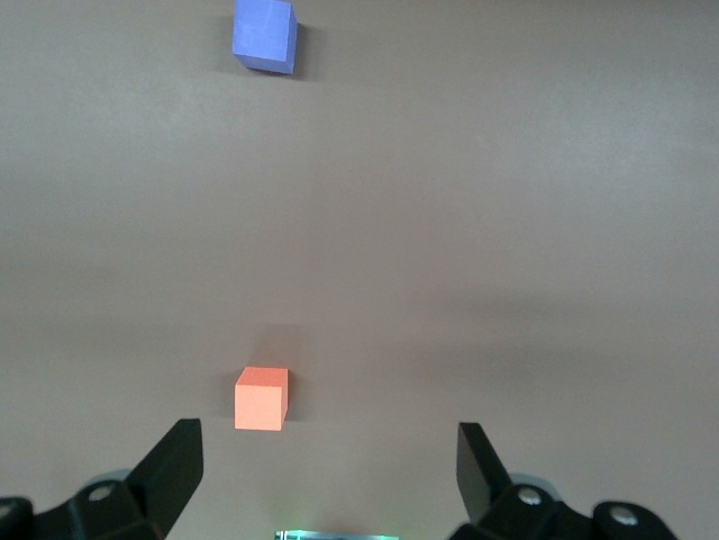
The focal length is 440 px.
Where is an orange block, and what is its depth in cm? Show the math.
Pixel: (261, 398)
Endpoints: (261, 367), (261, 430)
Size in the image = 430 − 367 = 63 px
True size ≈ 8.3 cm
Distance from the camera = focal length × true size ÷ size in the image = 440 × 8.3 ÷ 63 = 58.0 cm
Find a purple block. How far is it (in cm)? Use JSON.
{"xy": [266, 34], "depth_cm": 48.0}
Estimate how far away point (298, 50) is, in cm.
53.2
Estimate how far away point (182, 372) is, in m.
0.610
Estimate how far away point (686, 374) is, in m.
0.633
